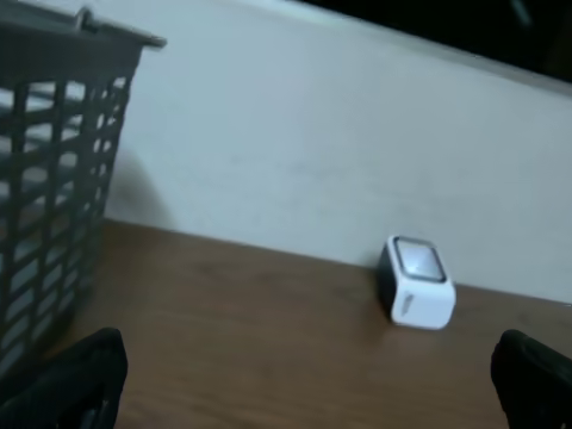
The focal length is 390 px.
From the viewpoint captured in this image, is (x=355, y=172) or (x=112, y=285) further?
(x=355, y=172)

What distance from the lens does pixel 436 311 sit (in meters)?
0.517

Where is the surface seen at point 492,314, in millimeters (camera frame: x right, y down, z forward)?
(339, 163, 614)

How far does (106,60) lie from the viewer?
274 millimetres

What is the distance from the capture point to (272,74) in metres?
0.544

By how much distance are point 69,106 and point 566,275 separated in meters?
0.834

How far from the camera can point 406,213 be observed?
635 mm

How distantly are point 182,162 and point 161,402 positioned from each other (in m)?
0.350

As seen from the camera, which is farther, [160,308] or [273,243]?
[273,243]

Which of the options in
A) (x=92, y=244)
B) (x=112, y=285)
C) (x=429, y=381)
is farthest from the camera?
(x=112, y=285)

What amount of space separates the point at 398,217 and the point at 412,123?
0.155 metres

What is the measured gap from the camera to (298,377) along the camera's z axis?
38.9cm

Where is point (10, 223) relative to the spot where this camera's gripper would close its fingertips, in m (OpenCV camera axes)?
(-0.156, -0.029, 0.124)

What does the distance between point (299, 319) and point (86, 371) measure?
0.413 meters

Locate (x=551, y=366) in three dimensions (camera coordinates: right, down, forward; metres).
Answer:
(0.051, 0.030, 0.072)

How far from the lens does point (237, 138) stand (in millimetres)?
575

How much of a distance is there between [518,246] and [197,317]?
573 mm

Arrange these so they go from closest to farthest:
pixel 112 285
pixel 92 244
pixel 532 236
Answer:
pixel 92 244 < pixel 112 285 < pixel 532 236

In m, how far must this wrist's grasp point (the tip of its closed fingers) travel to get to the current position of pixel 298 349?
0.352

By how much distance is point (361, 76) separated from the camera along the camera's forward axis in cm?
55.2

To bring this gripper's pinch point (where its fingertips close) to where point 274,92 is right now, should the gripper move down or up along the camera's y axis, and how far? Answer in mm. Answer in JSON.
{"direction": "up", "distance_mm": 208}

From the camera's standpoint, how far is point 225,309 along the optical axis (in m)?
0.468

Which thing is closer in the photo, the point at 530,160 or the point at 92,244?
the point at 92,244

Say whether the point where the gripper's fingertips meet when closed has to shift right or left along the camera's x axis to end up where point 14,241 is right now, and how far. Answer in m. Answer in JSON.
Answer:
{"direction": "left", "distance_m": 0.161}

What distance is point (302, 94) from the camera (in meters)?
0.557

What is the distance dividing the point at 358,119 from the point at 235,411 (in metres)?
0.421

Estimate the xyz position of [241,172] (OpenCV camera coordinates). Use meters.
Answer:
(-0.067, -0.064, 0.593)
